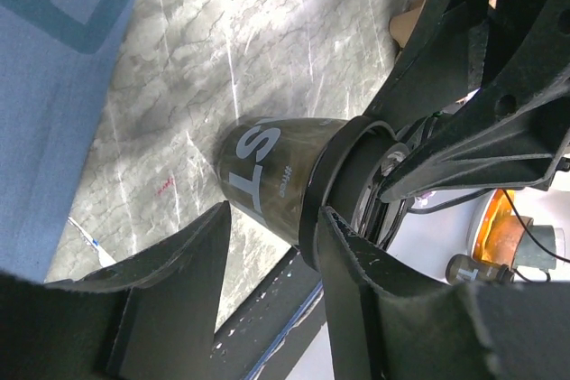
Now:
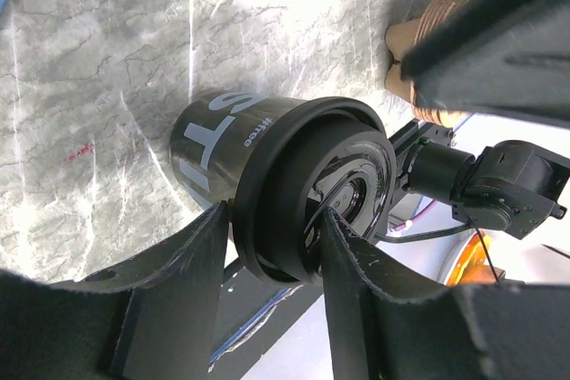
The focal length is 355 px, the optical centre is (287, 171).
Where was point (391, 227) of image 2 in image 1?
[418, 196]
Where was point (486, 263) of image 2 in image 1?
[513, 213]
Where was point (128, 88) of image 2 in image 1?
[191, 127]
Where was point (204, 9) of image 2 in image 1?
[238, 49]
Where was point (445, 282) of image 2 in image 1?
[474, 238]
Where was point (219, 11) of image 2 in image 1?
[250, 47]
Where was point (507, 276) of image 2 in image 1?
[535, 223]
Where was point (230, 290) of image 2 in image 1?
[289, 275]
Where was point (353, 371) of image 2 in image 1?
on the gripper
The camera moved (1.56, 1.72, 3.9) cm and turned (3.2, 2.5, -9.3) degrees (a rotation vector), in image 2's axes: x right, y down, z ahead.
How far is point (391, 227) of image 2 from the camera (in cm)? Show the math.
In image 1: (418, 196)
Lens distortion: small
With the camera's turn undone = (418, 196) rotated by (-3.2, -2.5, 9.3) degrees = (394, 235)
Parallax in y = 235 − 227 = 8 px, too small to triangulate
Depth ≈ 47.0 cm
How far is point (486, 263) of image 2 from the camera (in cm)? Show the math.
In image 1: (513, 213)
Lens distortion: small
With the camera's turn undone = (513, 213) rotated by (-3.2, -2.5, 9.3) degrees = (483, 266)
Parallax in x = 483 − 486 = -3 px, too small to triangulate
Depth ≈ 70.1 cm
